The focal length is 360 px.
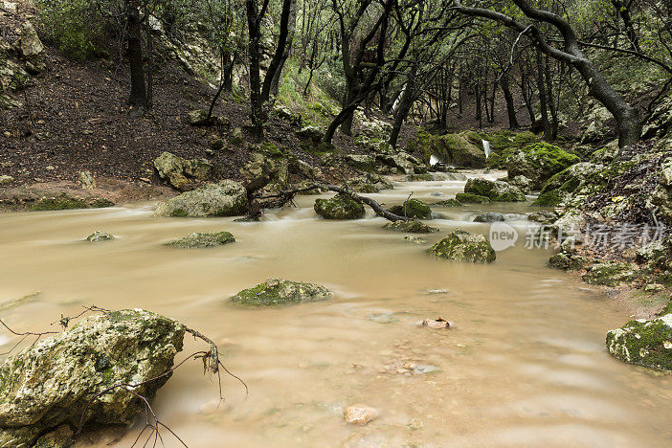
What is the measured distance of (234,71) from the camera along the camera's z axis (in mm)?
22091

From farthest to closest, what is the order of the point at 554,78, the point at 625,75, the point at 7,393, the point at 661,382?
the point at 554,78, the point at 625,75, the point at 661,382, the point at 7,393

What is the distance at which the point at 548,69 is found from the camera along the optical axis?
22.1 m

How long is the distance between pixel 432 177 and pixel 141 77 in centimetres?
1340

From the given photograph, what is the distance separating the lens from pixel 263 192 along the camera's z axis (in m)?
10.3

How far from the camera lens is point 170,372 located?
193cm

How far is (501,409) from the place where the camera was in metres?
1.80

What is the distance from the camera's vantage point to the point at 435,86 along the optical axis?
2932 cm

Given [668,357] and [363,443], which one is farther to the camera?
[668,357]

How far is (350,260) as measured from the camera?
511 cm

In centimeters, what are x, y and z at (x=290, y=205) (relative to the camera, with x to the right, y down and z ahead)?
(-125, -50, 986)

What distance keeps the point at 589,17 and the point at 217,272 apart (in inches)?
755

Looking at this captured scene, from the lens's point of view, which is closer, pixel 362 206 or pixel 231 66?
pixel 362 206

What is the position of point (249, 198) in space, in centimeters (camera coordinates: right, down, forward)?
(-226, -65, 935)

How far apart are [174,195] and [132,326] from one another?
10651 mm

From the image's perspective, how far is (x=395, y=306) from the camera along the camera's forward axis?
3217mm

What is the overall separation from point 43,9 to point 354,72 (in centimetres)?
1245

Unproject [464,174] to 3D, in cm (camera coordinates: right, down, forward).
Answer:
(694, -266, 2023)

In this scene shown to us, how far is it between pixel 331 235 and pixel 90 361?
216 inches

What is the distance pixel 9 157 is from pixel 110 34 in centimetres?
948

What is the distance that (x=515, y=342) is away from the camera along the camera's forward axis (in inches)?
99.1

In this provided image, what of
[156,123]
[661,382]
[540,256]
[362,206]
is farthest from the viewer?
[156,123]

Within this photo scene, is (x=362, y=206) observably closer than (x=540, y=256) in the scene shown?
No
